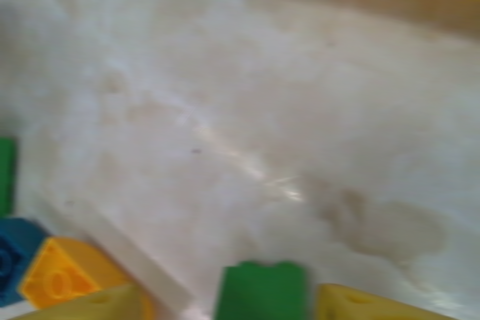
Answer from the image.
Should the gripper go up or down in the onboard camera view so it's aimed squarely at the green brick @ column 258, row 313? In the picture, down.
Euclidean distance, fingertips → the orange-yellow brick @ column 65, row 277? 3.5 inches away.
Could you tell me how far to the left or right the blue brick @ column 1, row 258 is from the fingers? 4.6 inches to the left or so.
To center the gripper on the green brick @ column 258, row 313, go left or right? Right, that's it.
